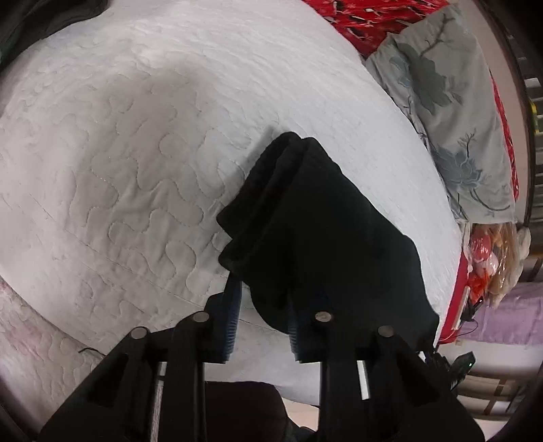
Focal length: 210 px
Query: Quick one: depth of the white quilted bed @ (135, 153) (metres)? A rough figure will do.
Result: 0.10
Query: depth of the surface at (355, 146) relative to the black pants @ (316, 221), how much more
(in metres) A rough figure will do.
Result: 0.06
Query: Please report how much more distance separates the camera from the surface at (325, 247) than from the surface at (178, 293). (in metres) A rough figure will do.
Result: 0.03
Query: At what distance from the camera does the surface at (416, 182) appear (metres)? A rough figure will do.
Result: 0.28
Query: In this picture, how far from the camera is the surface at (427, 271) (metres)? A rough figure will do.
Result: 0.30
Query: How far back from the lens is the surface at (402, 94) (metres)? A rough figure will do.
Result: 0.27
